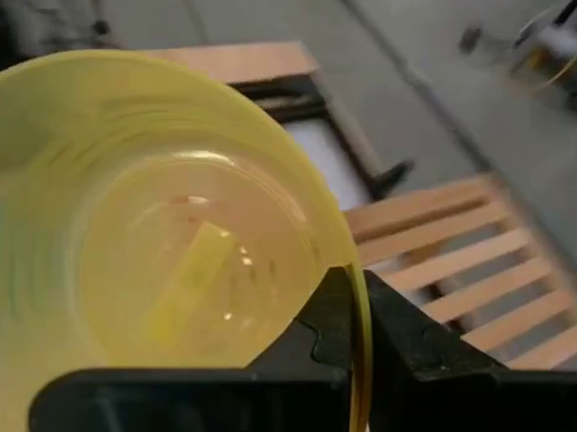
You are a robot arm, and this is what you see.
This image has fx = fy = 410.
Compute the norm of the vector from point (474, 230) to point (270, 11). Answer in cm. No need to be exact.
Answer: 219
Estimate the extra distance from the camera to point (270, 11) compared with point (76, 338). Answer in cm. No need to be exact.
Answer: 204
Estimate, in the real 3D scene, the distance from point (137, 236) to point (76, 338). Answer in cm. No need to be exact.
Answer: 4
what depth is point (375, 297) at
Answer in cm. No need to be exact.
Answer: 8
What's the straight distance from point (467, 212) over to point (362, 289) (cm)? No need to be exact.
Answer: 27
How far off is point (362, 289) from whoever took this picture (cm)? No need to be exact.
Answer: 9
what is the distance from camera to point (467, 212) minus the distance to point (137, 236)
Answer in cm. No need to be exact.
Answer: 18
